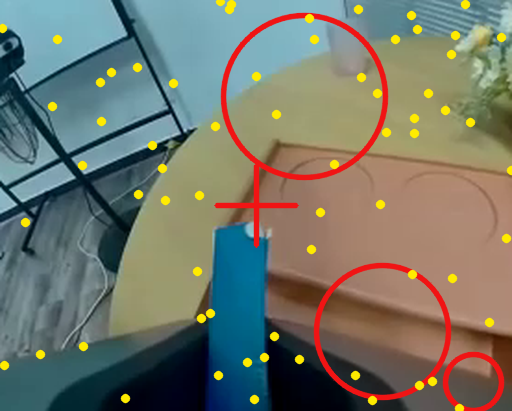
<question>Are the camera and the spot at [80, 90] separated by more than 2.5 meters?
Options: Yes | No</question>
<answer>No</answer>
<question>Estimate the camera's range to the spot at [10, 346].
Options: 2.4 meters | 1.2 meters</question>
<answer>1.2 meters</answer>
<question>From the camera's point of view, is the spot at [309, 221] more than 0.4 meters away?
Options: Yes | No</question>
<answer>No</answer>
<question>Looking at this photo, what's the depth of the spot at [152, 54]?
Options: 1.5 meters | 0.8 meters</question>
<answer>1.5 meters</answer>
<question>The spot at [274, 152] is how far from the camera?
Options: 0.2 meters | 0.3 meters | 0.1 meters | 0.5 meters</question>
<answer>0.3 meters</answer>
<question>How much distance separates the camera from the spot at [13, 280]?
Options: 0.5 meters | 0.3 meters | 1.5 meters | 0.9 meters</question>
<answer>1.5 meters</answer>
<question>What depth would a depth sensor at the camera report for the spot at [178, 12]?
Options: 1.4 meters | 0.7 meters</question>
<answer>1.4 meters</answer>
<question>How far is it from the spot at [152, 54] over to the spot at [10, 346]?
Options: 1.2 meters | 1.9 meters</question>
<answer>1.9 meters</answer>
